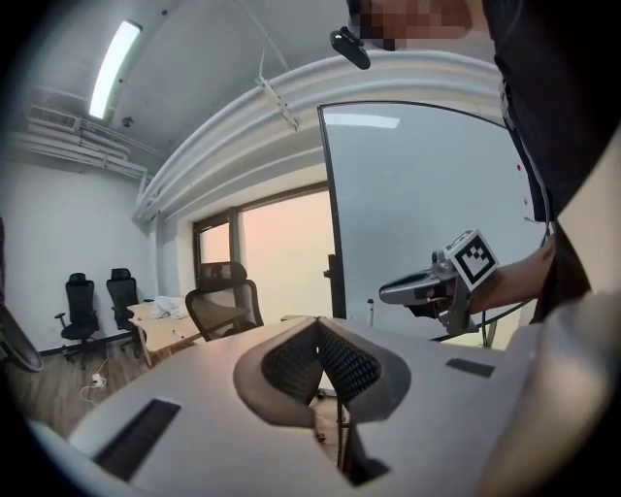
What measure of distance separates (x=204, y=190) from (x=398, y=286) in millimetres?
1935

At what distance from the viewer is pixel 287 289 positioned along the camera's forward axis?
4.540 ft

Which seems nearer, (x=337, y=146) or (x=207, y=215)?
(x=337, y=146)

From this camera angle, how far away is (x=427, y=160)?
0.359 metres

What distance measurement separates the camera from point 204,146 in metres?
0.827

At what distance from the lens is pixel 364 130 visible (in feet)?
1.310

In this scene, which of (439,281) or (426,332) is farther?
(426,332)

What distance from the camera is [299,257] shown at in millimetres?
1346

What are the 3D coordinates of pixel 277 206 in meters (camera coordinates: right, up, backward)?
(-0.360, 0.423, -1.426)

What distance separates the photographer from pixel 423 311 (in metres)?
0.222

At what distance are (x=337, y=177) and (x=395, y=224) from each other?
0.222 meters

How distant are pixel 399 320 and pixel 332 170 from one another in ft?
1.640

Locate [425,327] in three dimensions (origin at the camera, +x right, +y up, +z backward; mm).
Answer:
(347, -245, -353)

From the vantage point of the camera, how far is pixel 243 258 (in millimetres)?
1567

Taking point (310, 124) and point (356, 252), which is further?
point (310, 124)

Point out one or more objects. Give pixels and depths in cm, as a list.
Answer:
- whiteboard (427, 193): 36.0 cm

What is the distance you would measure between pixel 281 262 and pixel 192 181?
123.7 cm

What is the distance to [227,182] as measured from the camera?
4.118 ft
